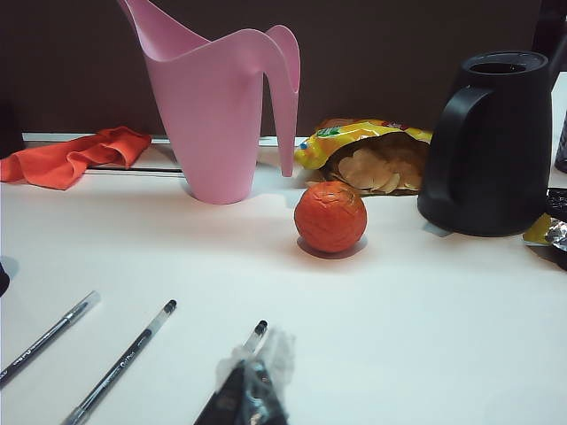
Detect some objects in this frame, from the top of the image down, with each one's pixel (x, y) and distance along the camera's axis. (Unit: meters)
- pink plastic pitcher: [208, 95]; 0.445 m
- yellow chip bag: [372, 157]; 0.548 m
- orange cloth: [58, 165]; 0.673 m
- black mug: [487, 168]; 0.404 m
- orange fruit: [330, 217]; 0.388 m

